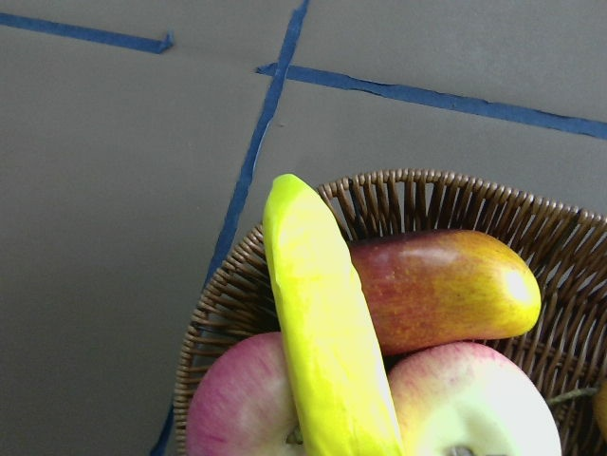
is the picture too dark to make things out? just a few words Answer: no, it's bright enough
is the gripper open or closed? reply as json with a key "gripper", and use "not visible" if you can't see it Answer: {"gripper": "not visible"}
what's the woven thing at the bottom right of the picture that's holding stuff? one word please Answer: basket
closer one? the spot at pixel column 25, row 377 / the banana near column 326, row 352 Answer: That would be the banana near column 326, row 352.
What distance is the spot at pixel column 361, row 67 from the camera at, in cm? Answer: Depth: 28.6 cm.
